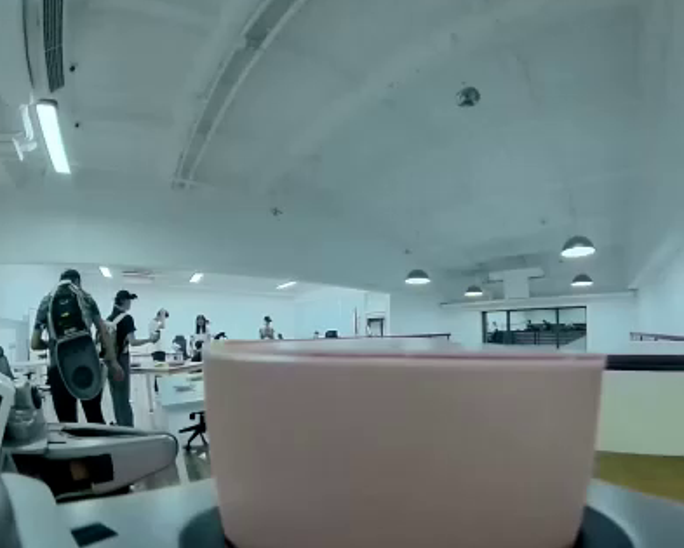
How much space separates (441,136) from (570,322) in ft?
16.833

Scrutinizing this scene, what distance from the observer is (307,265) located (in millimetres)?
5634

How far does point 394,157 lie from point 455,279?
4048 millimetres

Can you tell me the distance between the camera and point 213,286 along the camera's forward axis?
23.828 feet

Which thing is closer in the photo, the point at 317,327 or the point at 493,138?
the point at 493,138

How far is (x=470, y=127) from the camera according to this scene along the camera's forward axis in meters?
2.859

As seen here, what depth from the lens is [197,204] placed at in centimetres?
442.4

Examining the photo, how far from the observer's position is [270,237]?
5159 mm

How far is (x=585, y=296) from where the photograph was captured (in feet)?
14.392

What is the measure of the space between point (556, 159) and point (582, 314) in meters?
3.958

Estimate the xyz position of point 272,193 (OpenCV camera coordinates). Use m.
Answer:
(-1.224, -1.399, 4.746)

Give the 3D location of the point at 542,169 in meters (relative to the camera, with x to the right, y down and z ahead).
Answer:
(2.761, -1.690, 3.120)

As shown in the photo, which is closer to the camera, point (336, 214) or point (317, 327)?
point (336, 214)

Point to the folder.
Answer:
(408, 468)

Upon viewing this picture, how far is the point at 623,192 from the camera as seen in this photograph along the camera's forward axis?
108.88 inches

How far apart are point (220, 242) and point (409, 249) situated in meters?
4.077

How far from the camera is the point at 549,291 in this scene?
4995mm

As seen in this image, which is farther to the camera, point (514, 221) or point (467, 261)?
point (467, 261)
